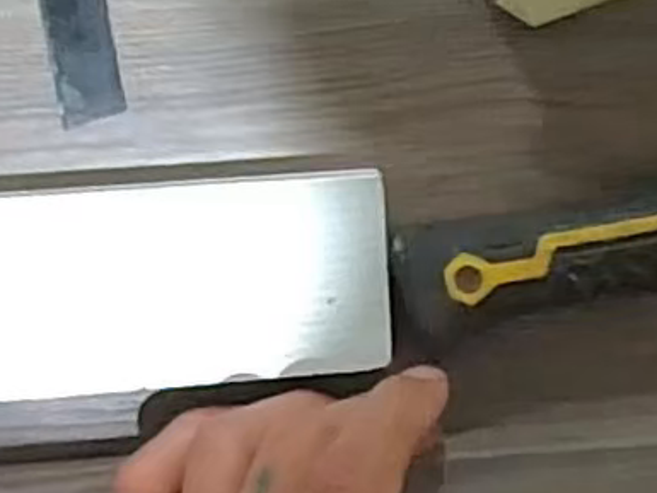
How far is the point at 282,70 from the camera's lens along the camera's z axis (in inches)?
11.07

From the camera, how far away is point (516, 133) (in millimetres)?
288

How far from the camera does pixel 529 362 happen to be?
309 mm

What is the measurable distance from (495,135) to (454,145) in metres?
0.012

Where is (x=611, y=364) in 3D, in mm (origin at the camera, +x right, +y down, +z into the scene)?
(85, 35, 309)

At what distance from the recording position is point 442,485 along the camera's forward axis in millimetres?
290

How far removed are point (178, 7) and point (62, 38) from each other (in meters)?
0.032

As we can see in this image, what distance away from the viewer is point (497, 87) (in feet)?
0.935

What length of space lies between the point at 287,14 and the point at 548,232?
0.093 metres

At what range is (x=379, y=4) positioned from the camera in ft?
0.918

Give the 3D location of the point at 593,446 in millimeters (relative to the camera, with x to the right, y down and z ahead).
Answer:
(75, 56, 294)

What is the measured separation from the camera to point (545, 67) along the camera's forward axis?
0.284m

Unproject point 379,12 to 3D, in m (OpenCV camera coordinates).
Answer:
(0.014, -0.065, 0.280)

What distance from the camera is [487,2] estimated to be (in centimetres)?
28.0

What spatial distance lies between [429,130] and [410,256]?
39 mm

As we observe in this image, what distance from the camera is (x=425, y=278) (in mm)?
271
